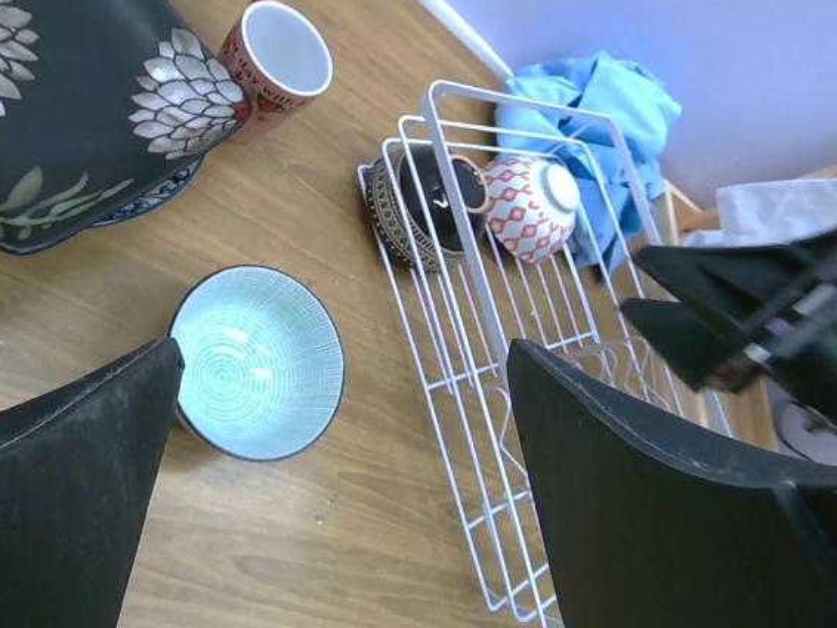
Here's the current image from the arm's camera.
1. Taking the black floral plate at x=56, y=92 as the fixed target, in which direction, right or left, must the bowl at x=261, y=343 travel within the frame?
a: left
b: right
a: left
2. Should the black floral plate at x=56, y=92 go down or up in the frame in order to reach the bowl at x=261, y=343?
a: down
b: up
a: down
